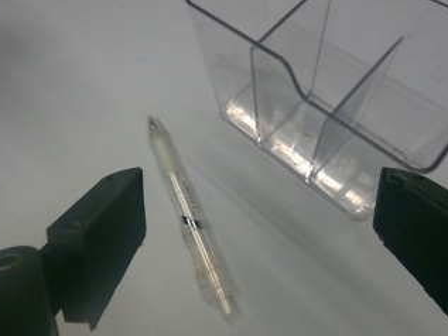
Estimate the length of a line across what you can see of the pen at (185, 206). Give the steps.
Real span ≈ 14.6 cm
Opposite edges: (154, 117), (222, 313)
Span in pixels = √((222 - 154)² + (313 - 117)²) = 207 px
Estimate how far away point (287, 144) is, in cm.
19.3
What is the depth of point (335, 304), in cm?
17.3
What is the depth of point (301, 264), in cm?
18.4
